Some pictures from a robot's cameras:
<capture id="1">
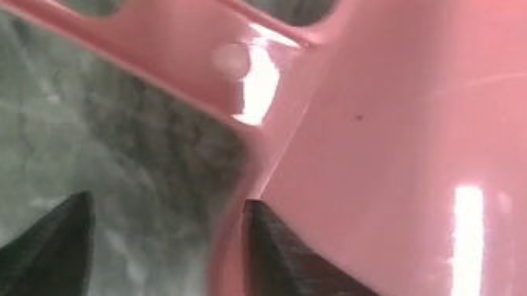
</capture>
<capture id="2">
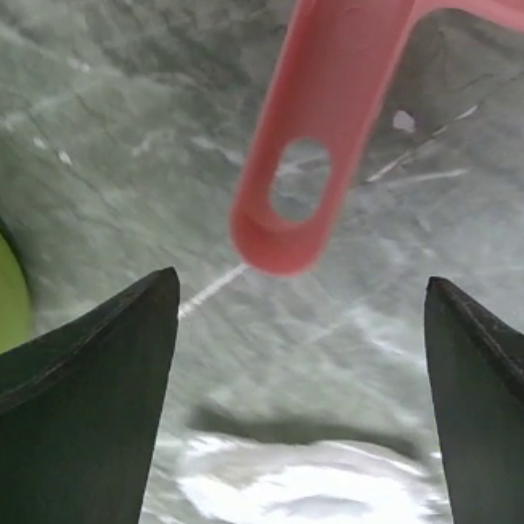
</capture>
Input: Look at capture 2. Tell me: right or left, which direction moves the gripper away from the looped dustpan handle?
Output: left
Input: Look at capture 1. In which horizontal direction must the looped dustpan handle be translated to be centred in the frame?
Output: right
